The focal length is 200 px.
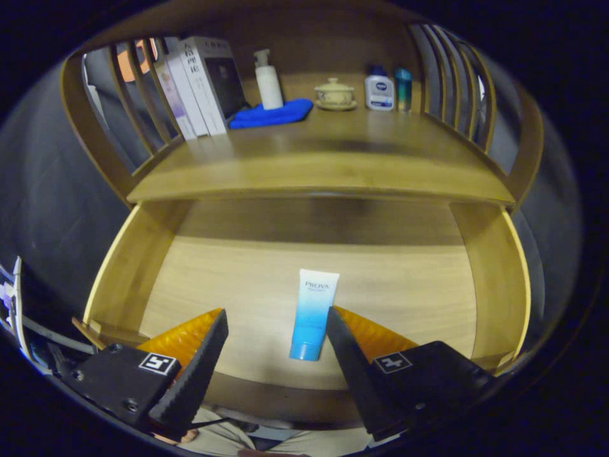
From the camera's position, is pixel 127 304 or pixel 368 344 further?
pixel 127 304

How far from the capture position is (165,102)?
249 millimetres

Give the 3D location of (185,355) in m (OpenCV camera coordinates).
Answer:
(-0.058, 0.075, 0.071)

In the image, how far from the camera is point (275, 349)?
0.193 metres

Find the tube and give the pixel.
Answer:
[313,314]

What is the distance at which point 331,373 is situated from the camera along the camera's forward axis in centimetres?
17.0

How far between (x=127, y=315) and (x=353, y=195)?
0.342 meters

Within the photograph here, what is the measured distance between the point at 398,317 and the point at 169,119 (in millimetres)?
529

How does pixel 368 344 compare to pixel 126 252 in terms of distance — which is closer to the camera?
pixel 368 344

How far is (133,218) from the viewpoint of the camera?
0.696 ft

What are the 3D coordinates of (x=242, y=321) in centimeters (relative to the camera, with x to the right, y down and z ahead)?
(-7.3, 13.0, 21.5)

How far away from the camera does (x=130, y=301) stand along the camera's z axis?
0.632 feet

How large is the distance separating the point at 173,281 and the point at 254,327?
146 mm

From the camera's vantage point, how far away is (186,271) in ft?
0.841

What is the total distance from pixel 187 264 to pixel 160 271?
0.184 ft

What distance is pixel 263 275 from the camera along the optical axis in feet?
0.822

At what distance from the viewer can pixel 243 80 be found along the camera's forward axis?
13.32 inches

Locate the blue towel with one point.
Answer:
[271, 114]

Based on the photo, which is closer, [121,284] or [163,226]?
[121,284]
